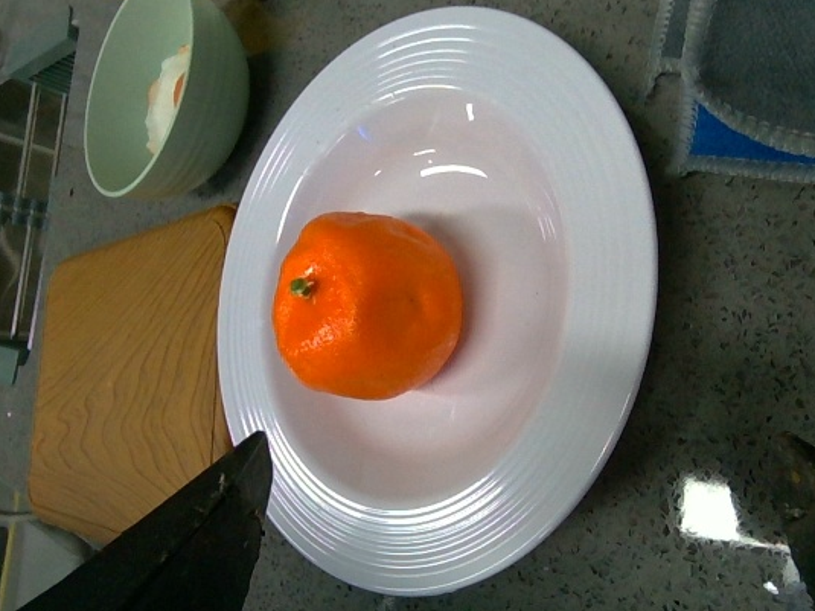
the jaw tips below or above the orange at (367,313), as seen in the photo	Below.
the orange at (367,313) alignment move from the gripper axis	Left: 3.8 cm / down: 3.2 cm.
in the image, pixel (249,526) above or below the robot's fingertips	Below.
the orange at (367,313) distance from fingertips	11.0 cm.
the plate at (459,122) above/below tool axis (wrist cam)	Up: 1.5 cm.
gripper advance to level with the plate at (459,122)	16.6 cm.
